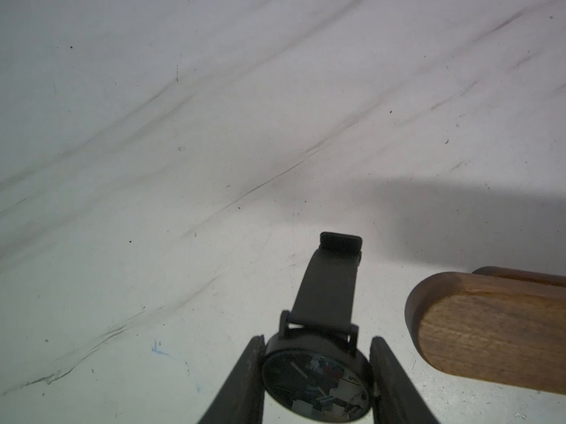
Give me the depth of point (532, 160). (Unit: inches)
6.6
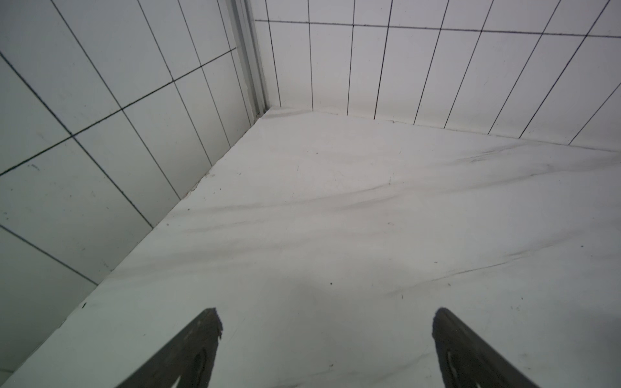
Give me the depth of point (322, 294). (Unit: inches)
7.5
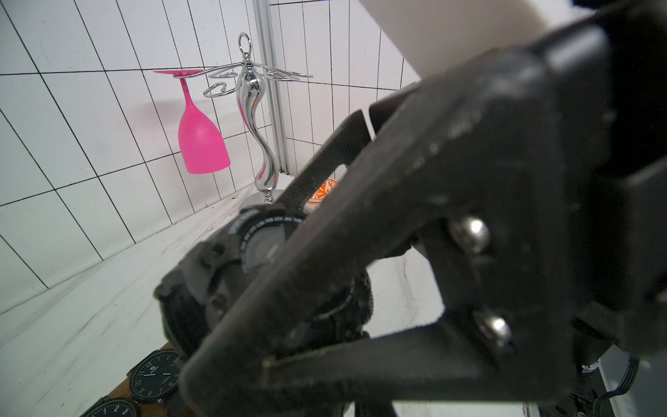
Give me the depth of point (221, 198). (Unit: inches)
26.1
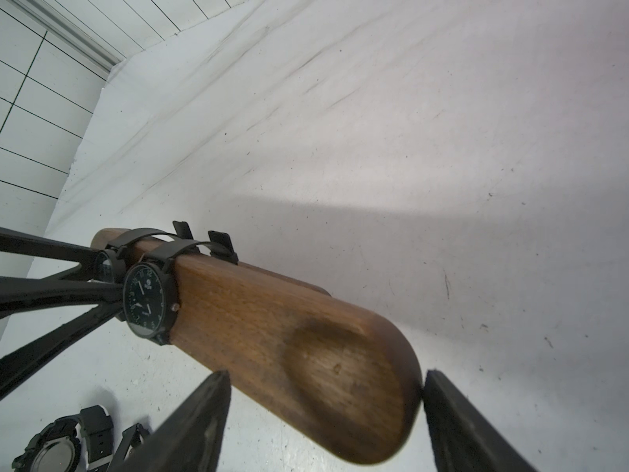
Give me the depth of point (562, 282). (Unit: inches)
5.2
